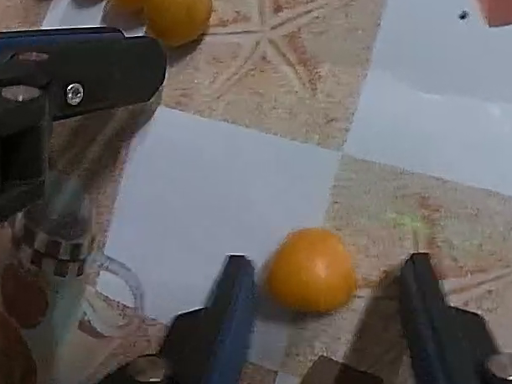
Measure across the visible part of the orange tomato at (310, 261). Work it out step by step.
Physical size ≈ 2.1 cm
Edge pixels: (310, 228), (310, 315)
Apparent size = 315 - 228 = 87 px
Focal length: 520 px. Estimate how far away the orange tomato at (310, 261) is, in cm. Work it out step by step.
Depth = focal length × physical size / apparent size = 520 × 2.1 / 87 = 12.6 cm
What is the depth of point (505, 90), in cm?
13.3
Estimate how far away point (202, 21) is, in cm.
14.9
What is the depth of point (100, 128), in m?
0.161
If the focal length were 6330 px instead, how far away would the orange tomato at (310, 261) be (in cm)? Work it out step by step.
Depth = focal length × physical size / apparent size = 6330 × 2.1 / 87 = 152.8 cm
